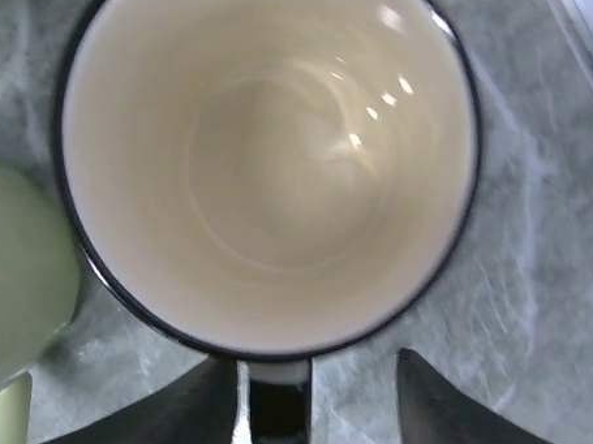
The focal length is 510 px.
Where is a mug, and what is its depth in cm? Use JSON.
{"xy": [265, 147], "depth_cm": 15.2}
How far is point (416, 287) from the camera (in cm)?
11.0
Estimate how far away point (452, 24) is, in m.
0.182
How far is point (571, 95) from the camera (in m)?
0.188
